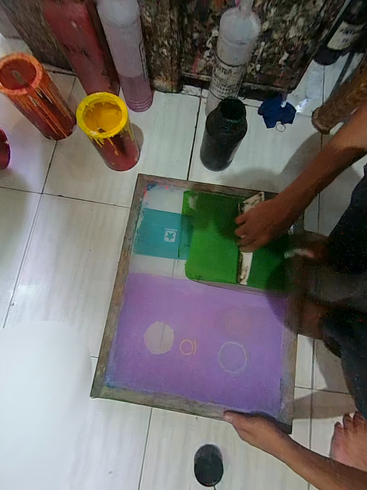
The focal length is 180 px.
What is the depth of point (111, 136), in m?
0.398
